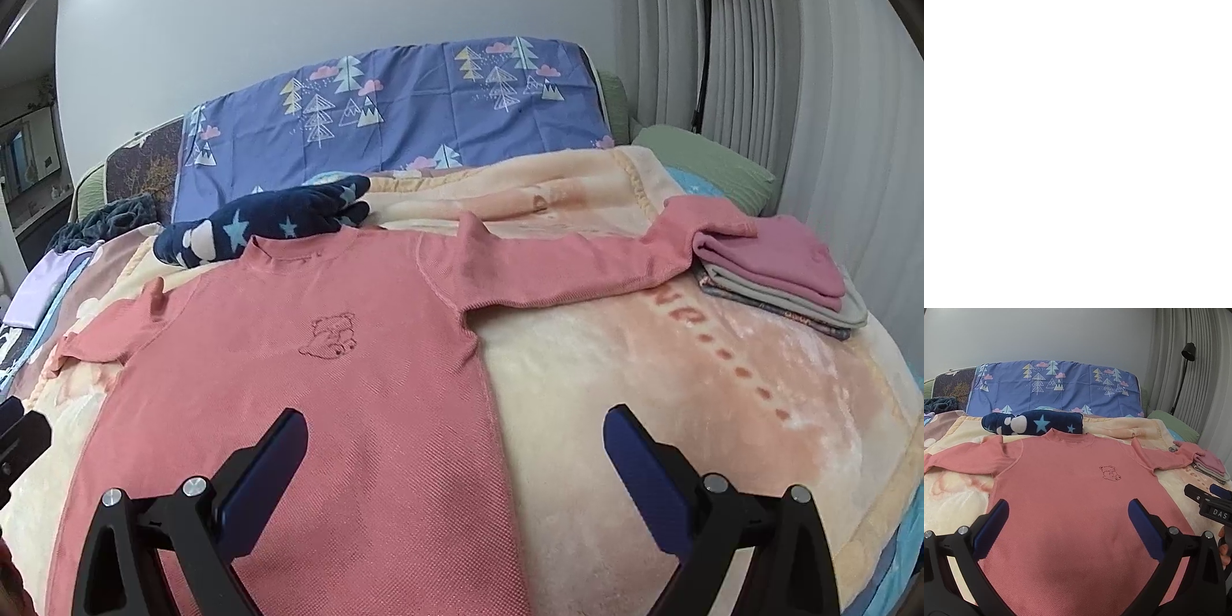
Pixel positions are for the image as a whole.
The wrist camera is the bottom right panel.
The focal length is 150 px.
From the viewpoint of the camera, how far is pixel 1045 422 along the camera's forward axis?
1.427 ft

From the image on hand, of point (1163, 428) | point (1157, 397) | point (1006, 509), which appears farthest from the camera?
point (1157, 397)

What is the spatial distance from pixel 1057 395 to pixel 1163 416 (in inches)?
38.24

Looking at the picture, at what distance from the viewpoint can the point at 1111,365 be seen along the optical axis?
4.056 ft

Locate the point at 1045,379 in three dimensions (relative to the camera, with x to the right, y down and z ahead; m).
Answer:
(-0.250, -0.655, 0.988)

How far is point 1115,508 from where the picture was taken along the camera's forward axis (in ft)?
0.853

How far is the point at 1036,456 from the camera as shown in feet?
1.188

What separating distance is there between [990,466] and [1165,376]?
168.1 centimetres

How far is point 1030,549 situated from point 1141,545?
0.568ft

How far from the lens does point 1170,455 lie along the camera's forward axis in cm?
46.6

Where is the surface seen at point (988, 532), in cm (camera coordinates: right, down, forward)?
(-5.3, 4.4, 6.8)

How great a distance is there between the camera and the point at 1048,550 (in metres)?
0.174

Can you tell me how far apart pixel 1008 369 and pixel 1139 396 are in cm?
121.0

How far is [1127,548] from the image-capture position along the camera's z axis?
7.42 inches

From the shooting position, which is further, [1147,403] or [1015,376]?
[1147,403]

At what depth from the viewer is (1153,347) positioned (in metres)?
1.140

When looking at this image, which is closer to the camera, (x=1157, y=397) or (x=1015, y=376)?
(x=1015, y=376)
